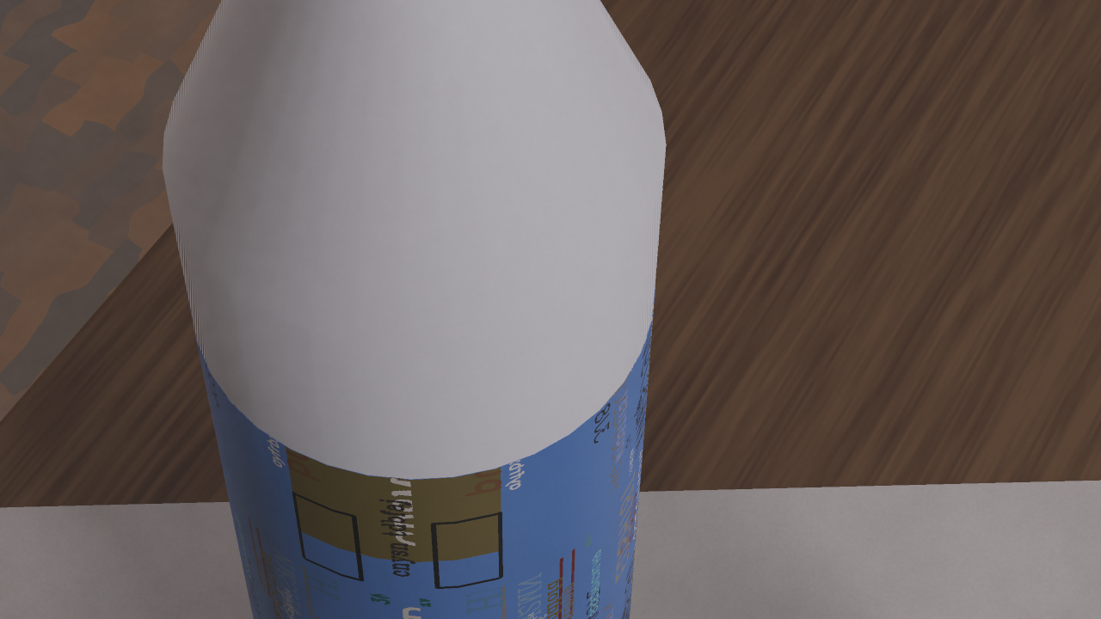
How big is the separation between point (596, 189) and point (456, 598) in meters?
0.091

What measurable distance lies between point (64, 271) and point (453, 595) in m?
1.406

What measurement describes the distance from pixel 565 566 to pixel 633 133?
9.1cm

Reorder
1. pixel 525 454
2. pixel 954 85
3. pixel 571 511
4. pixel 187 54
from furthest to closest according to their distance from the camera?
pixel 187 54
pixel 954 85
pixel 571 511
pixel 525 454

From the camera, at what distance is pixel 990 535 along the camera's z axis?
1.686ft

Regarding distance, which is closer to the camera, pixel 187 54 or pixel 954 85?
pixel 954 85

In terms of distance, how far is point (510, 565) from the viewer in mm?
373

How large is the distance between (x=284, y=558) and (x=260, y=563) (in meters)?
0.014

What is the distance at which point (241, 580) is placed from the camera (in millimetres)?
505

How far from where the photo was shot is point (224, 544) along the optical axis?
51.1 cm

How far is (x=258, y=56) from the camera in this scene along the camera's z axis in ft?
0.997

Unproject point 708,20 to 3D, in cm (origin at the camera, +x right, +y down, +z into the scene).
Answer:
(4.3, -7.9, 60.9)

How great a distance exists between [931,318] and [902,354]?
1.4 centimetres

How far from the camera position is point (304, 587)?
0.386m

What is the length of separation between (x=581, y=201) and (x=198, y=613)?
218mm

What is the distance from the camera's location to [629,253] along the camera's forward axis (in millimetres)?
328

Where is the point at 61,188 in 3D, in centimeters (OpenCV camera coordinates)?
(-38.9, -9.6, 178.1)

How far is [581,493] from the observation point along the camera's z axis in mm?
369

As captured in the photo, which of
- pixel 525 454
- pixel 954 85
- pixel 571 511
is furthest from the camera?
pixel 954 85

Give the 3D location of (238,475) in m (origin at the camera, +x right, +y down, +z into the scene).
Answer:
(-0.052, 0.028, 0.375)

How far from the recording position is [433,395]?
0.327 m

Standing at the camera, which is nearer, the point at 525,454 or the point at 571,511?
the point at 525,454

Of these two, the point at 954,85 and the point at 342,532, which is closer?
the point at 342,532
